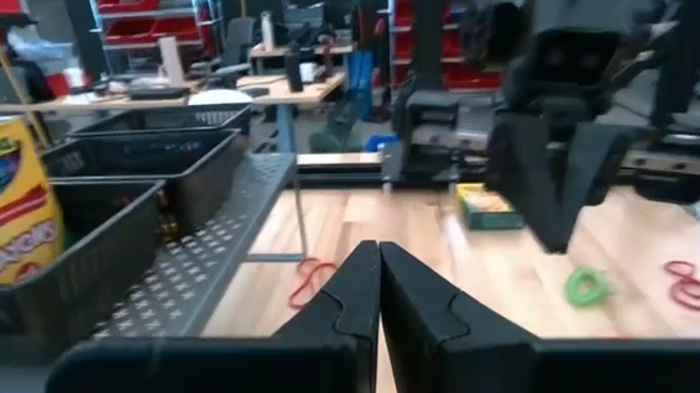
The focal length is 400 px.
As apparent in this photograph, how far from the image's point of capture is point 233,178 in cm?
35.6

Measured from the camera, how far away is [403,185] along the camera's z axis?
2.207ft

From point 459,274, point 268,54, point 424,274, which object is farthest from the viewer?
point 268,54

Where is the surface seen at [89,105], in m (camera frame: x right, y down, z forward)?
(-1.245, -0.434, 1.873)

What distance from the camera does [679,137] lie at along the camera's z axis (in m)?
0.233

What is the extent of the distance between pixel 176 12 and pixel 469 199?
12.161 feet

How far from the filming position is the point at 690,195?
0.247 metres

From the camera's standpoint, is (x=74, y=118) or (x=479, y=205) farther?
(x=74, y=118)

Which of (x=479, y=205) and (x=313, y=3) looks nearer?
(x=479, y=205)

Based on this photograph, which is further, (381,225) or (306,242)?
(381,225)

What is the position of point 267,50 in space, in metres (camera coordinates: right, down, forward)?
(-0.713, -1.268, 3.432)

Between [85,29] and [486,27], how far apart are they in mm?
4488

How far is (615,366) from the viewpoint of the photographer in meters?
0.035

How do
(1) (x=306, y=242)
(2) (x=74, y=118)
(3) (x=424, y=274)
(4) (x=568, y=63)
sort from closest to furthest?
(3) (x=424, y=274) → (4) (x=568, y=63) → (1) (x=306, y=242) → (2) (x=74, y=118)

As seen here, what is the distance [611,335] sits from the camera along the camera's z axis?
359mm

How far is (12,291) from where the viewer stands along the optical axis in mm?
153

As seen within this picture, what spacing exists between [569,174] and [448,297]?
0.592ft

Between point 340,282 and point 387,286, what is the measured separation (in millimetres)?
13

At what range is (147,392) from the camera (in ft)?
0.116

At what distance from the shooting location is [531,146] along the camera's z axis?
22.8cm

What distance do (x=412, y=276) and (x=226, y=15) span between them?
13.266 feet

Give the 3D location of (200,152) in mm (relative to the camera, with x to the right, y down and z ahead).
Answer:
(-134, -39, 357)

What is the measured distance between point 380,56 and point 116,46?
2.362m
